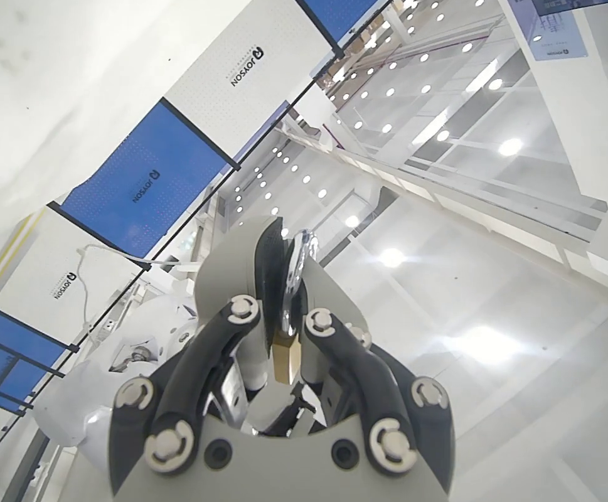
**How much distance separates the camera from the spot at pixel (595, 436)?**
From where the picture was taken, the spot at pixel (595, 436) is about 466 cm away.

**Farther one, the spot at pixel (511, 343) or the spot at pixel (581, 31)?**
Between the spot at pixel (581, 31) and the spot at pixel (511, 343), the one that lies farther from the camera is the spot at pixel (511, 343).

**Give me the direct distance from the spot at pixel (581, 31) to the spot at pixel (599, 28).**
As the crow flies, the spot at pixel (581, 31) to the spot at pixel (599, 28) is 14 cm.

